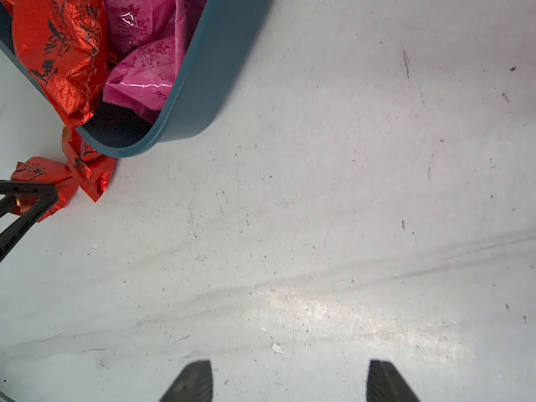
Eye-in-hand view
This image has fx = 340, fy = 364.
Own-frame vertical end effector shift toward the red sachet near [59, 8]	Up.
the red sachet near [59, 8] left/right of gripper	Left.
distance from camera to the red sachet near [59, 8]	190 millimetres.
